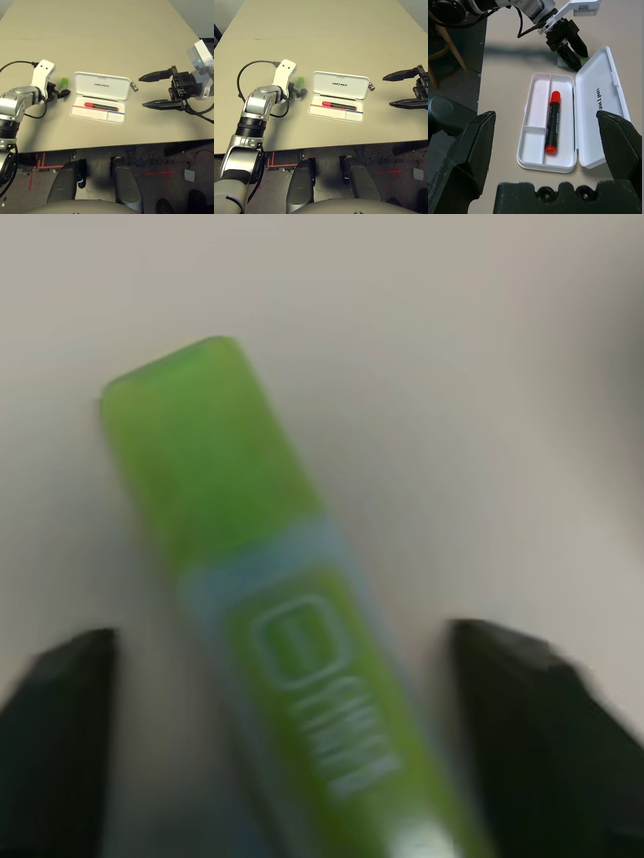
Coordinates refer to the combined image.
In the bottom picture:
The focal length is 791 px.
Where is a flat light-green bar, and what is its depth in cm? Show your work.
Pixel: (251, 545)
Edges: (226, 704), (383, 637)
Size in pixels = sqrt((383 - 226)^2 + (704 - 637)^2) = 171 px
Real size ≈ 2.5 cm
Distance = focal length * real size / size in pixels = 791 * 2.5 / 171 = 11.6 cm
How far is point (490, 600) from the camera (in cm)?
12.3
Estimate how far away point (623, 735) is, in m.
0.086
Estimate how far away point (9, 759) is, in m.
0.085
